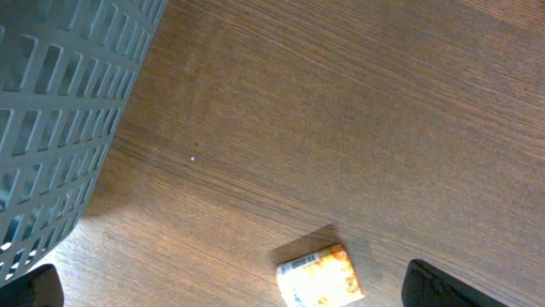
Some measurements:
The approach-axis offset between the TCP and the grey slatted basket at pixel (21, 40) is 8.8 cm.
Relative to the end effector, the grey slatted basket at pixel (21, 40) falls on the left.
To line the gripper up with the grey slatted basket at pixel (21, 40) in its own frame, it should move 9.3 cm left and 5.3 cm up.
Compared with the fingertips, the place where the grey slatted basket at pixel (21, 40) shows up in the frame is higher.
